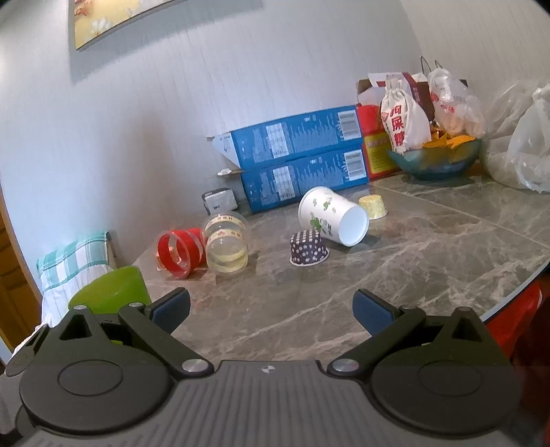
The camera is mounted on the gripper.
Prompt: Which object has the greater depth, the bench located at (395,275) or the white paper cup located at (332,215)?
Response: the white paper cup

Prompt: What distance separates the dotted cup located at (308,248) from the camera?
Response: approximately 291 mm

Prompt: What's the grasp width for the dotted cup located at (308,248)?
Response: approximately 46 mm

